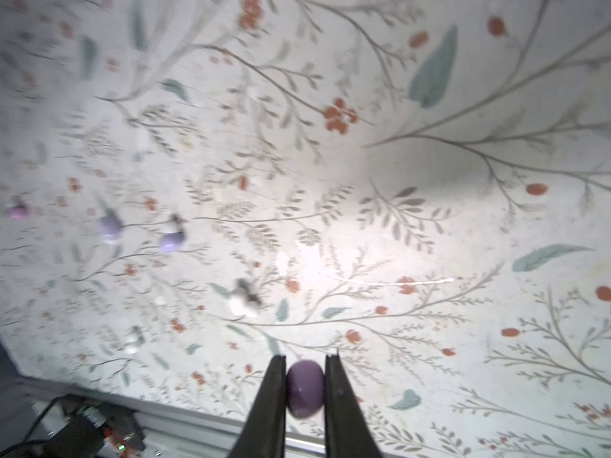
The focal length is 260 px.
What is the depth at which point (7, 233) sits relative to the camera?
0.356 m

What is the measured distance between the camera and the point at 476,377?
0.538ft

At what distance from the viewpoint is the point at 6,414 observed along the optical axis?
1.785ft

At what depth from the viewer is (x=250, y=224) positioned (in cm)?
19.4

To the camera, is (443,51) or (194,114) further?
(194,114)

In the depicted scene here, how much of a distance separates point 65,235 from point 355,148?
0.345 meters

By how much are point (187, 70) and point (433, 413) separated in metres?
0.282

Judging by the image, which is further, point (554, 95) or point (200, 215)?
point (200, 215)

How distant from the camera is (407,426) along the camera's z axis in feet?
0.649

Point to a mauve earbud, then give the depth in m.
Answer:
[305,387], 0.083 m

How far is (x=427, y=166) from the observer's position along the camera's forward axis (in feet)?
0.448

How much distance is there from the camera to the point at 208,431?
0.316 m

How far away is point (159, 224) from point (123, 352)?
211 millimetres

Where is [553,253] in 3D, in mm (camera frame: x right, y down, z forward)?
(125, 11, 127)

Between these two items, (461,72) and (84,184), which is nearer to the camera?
(461,72)

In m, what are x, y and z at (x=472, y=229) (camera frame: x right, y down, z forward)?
(0.090, 0.000, 0.138)

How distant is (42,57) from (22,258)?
27.9 cm

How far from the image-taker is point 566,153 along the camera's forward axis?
11.4cm
